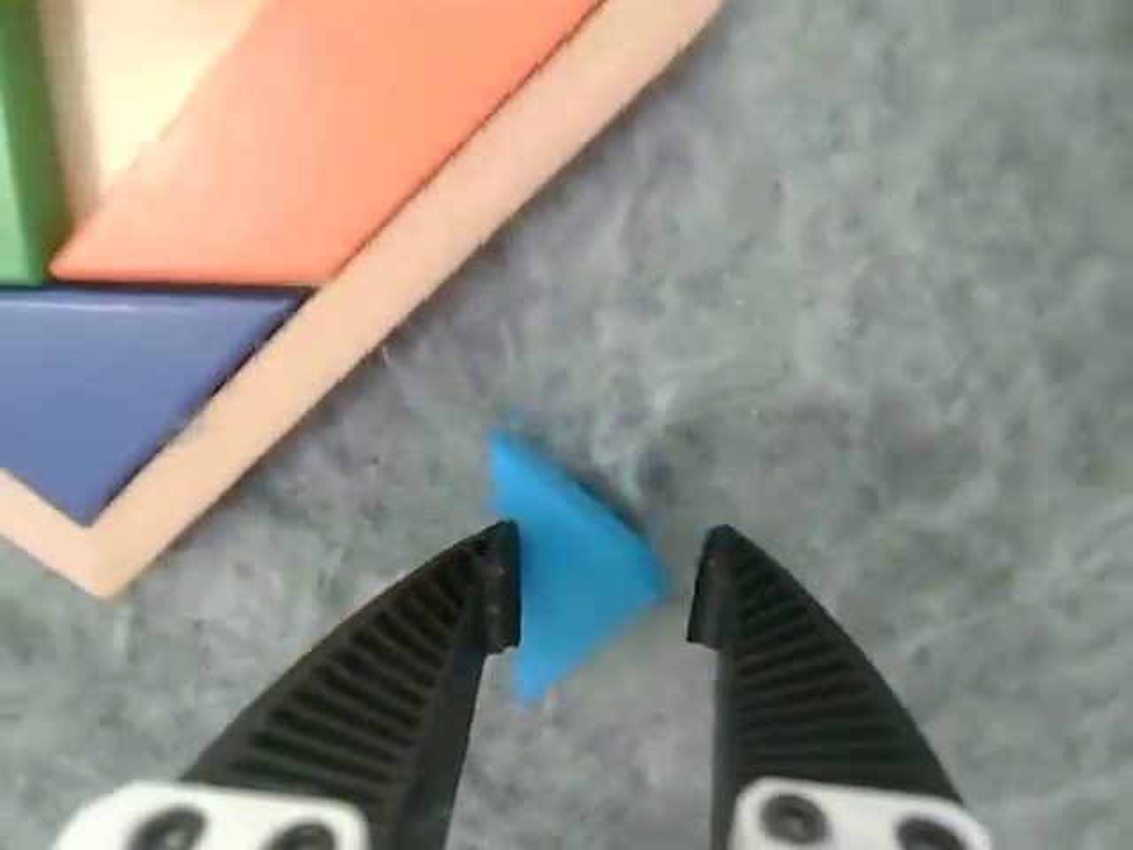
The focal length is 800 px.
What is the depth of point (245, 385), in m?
0.11
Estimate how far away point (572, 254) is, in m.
0.11
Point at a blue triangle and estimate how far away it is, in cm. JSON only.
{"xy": [567, 578], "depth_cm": 12.1}
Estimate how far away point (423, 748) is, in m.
0.08
